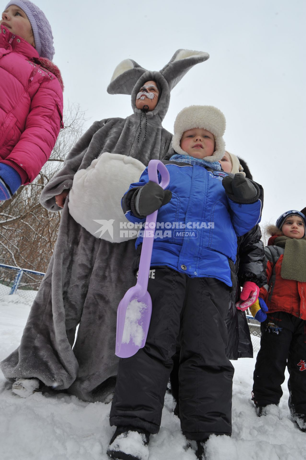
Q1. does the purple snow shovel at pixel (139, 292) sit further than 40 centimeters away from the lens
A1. yes

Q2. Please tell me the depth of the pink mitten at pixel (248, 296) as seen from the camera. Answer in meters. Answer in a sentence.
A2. Looking through the camera, the pink mitten at pixel (248, 296) is about 1.404 meters away.

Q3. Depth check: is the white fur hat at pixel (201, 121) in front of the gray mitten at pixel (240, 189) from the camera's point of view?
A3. no

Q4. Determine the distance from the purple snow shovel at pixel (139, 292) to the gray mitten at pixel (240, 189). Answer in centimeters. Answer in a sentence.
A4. A string stretched from the purple snow shovel at pixel (139, 292) to the gray mitten at pixel (240, 189) would measure 48.1 centimeters.

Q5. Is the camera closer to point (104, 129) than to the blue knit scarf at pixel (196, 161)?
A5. no

